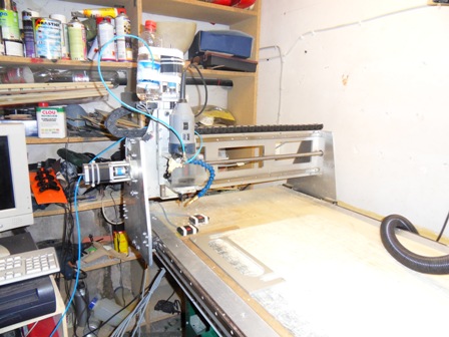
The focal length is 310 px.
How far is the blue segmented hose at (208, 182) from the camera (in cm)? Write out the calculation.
Opposite edges: (197, 158), (202, 196)
Real size ≈ 11.4 cm
Size in pixels = √((202 - 197)² + (196 - 158)²) = 38 px
Depth = focal length × real size / size in pixels = 310 × 11.4 / 38 = 93.0 cm
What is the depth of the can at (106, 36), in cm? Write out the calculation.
Opposite edges: (104, 17), (107, 60)
Real size ≈ 20.1 cm
Size in pixels = √((107 - 104)² + (60 - 17)²) = 43 px
Depth = focal length × real size / size in pixels = 310 × 20.1 / 43 = 144.9 cm
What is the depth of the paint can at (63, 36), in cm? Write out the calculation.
Opposite edges: (54, 13), (68, 58)
Real size ≈ 20.9 cm
Size in pixels = √((68 - 54)² + (58 - 13)²) = 47 px
Depth = focal length × real size / size in pixels = 310 × 20.9 / 47 = 137.9 cm
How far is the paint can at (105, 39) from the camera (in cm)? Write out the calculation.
Opposite edges: (105, 17), (108, 61)
Real size ≈ 20.3 cm
Size in pixels = √((108 - 105)² + (61 - 17)²) = 44 px
Depth = focal length × real size / size in pixels = 310 × 20.3 / 44 = 143.0 cm
